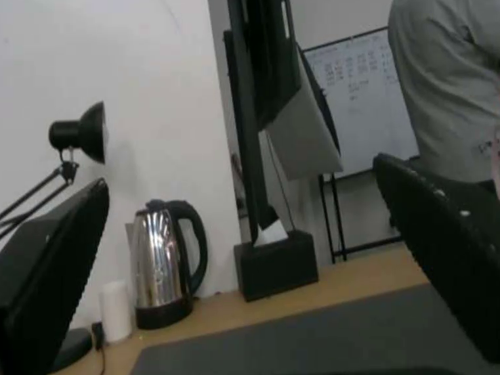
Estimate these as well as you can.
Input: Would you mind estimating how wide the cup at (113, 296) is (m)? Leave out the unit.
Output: 0.067
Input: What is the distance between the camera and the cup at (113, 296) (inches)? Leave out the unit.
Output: 30.1
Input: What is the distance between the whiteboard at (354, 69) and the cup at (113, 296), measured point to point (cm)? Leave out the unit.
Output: 260.5
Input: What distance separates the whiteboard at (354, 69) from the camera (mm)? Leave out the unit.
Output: 2756
